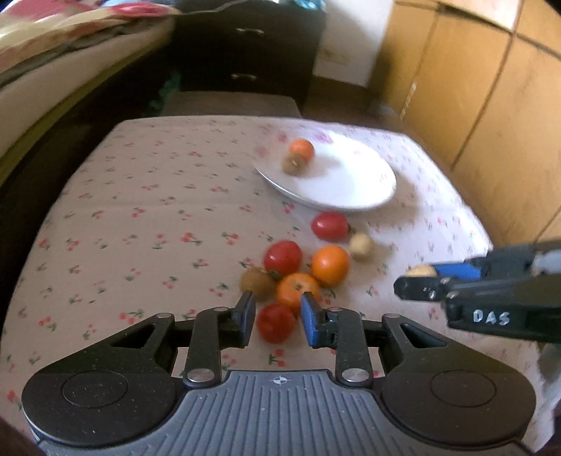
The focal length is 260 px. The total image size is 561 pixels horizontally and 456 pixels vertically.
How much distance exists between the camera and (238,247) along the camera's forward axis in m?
0.239

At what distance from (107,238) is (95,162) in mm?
151

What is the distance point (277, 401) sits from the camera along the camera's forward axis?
52mm

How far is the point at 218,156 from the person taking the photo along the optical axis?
1.106ft

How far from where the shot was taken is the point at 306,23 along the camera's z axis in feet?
2.466

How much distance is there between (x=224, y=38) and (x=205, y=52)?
92mm

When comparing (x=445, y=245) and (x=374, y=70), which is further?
(x=374, y=70)

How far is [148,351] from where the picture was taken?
6.6cm

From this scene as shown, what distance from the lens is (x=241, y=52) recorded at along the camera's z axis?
817 millimetres

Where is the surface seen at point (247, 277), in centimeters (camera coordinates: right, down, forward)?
(-2.4, 3.1, 19.8)

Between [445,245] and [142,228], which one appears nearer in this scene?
[142,228]

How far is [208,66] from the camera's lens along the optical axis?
83.7 cm

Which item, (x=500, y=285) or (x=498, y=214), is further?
(x=498, y=214)

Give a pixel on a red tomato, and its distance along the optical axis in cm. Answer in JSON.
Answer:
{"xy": [276, 323], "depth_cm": 17.6}

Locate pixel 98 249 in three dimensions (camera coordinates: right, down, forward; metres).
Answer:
(-0.168, 0.012, 0.202)

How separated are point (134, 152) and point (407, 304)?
386 mm

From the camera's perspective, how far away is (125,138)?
1.112 feet

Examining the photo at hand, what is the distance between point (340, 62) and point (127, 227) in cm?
147.3
